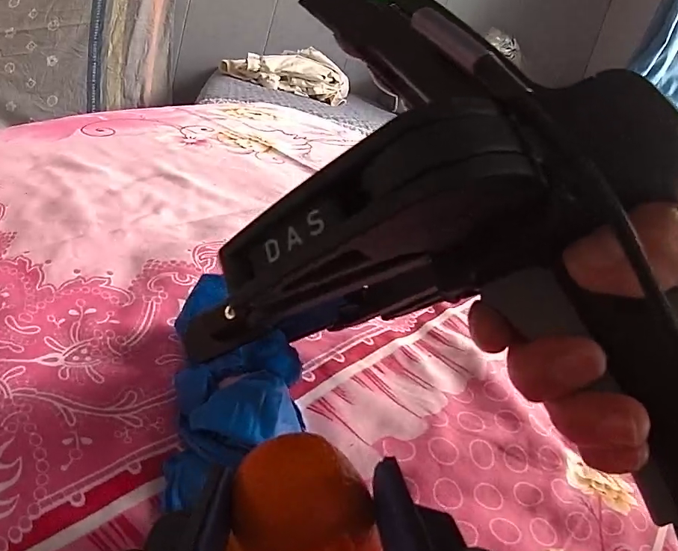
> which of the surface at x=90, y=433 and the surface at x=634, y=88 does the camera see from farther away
The surface at x=90, y=433.
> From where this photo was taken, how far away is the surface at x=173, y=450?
About 15.1 centimetres.
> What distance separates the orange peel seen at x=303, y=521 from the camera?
About 9.4 centimetres.
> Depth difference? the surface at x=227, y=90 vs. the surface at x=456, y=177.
About 130.3 centimetres.
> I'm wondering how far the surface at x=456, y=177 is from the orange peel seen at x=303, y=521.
About 8.2 centimetres.
